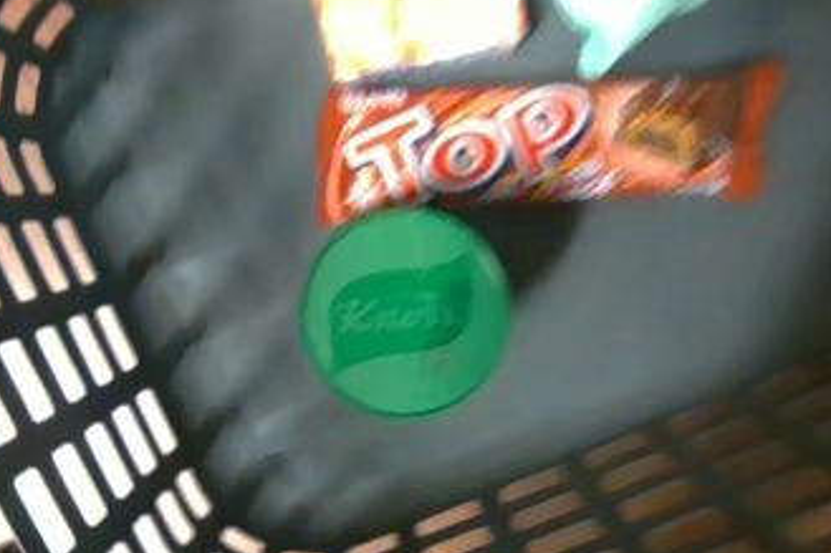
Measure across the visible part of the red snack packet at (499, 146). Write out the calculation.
Real size ≈ 17.2 cm
Edges: (322, 158), (764, 130)
Apparent size = sqrt((764 - 322)^2 + (158 - 130)^2) = 443 px
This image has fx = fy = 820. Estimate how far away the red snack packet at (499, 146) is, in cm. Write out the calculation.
Depth = focal length * real size / apparent size = 820 * 17.2 / 443 = 31.8 cm
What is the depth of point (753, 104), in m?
0.318
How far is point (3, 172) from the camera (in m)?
0.277
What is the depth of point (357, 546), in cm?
33.5
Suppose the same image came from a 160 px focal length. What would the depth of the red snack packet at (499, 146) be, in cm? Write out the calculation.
Depth = focal length * real size / apparent size = 160 * 17.2 / 443 = 6.2 cm
